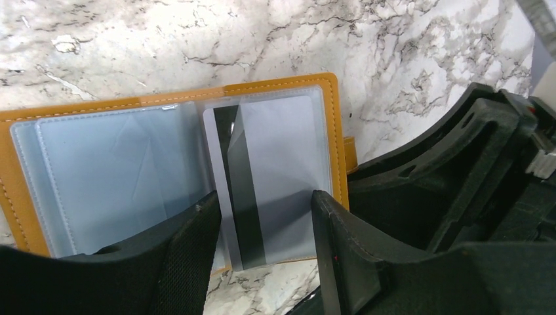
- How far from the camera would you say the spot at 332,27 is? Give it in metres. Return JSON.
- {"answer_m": 0.190}
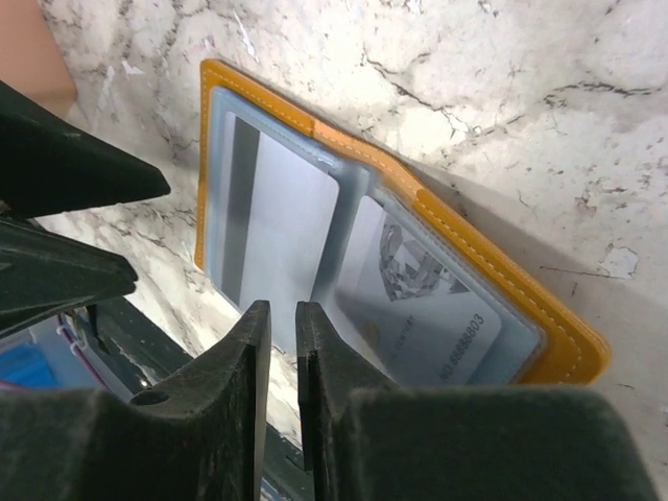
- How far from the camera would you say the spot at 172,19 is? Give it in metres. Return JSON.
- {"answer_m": 0.174}
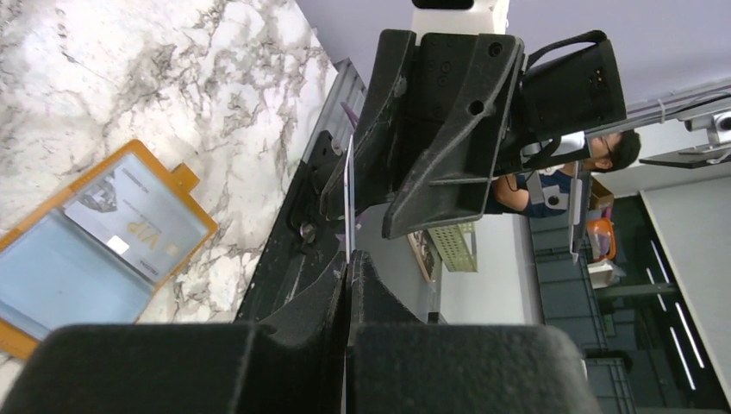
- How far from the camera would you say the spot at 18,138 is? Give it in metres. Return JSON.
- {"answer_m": 0.250}
